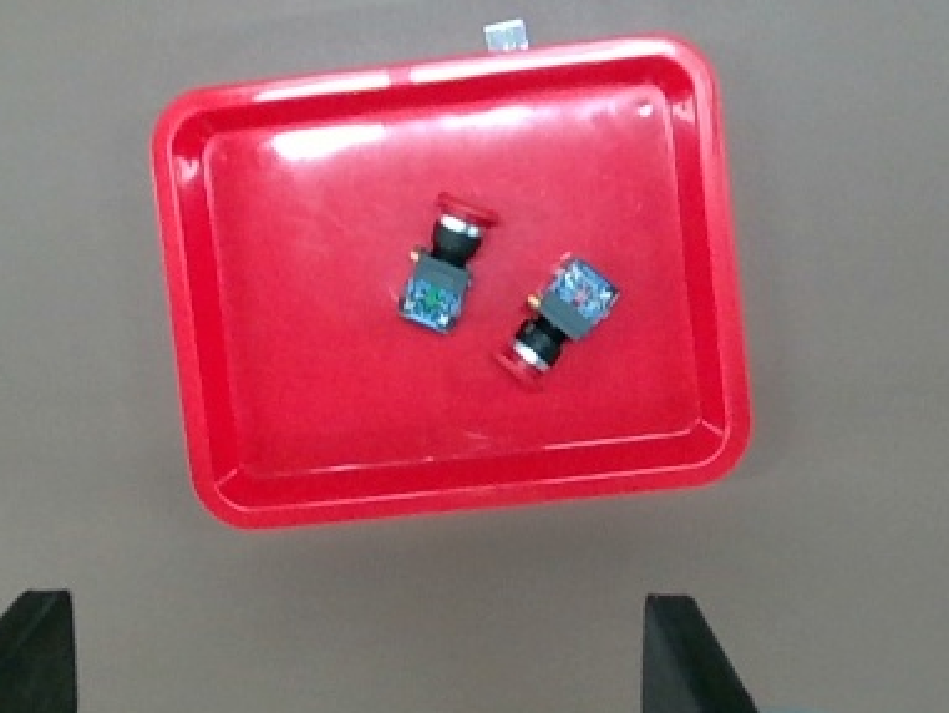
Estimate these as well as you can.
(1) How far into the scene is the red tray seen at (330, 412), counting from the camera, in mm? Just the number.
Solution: 598
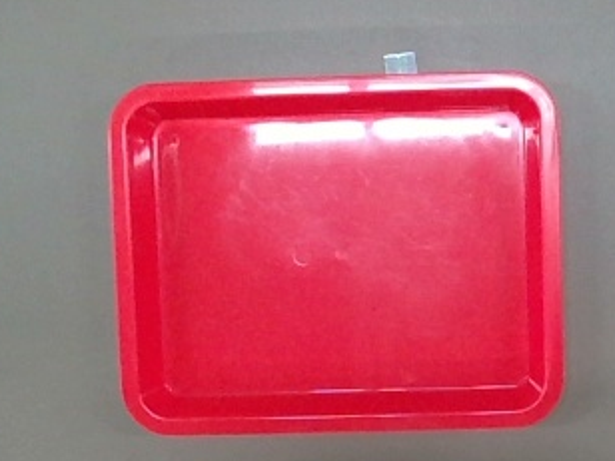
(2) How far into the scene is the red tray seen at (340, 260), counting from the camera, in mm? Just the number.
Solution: 599
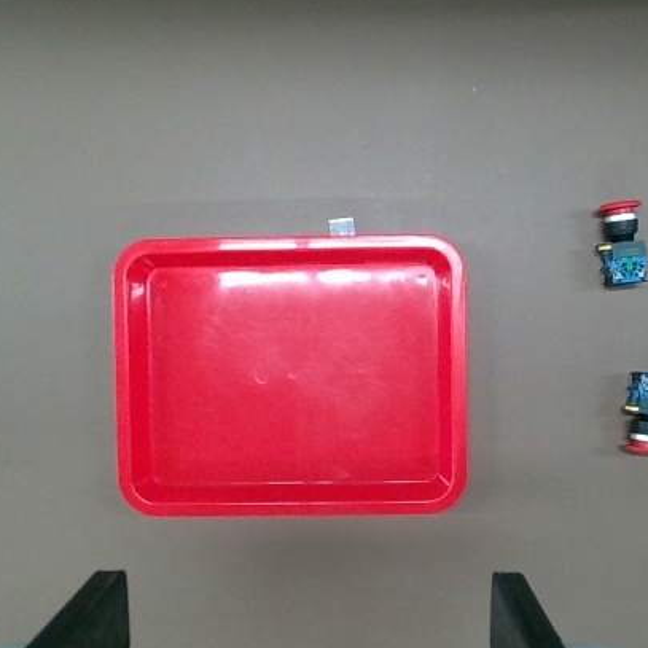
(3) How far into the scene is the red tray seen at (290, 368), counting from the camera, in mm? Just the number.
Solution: 608
